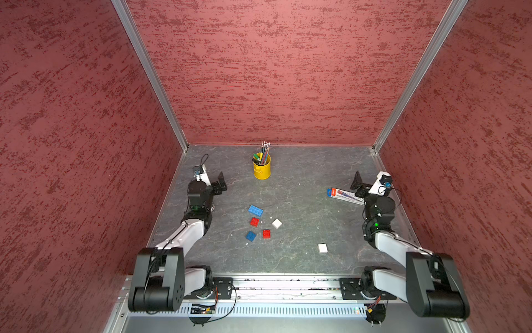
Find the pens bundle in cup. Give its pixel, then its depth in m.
(260, 159), 1.018 m
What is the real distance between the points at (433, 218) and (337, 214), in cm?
38.3
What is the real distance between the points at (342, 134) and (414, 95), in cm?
38.5
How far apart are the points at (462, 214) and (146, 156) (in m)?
1.265
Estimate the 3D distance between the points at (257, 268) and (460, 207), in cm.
78.4
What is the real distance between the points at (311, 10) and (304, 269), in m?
0.981
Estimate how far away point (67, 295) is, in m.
0.554
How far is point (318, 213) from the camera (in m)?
0.961
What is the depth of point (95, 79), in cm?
63.4
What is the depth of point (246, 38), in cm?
80.0
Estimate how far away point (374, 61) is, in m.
0.878
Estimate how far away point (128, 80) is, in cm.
78.0
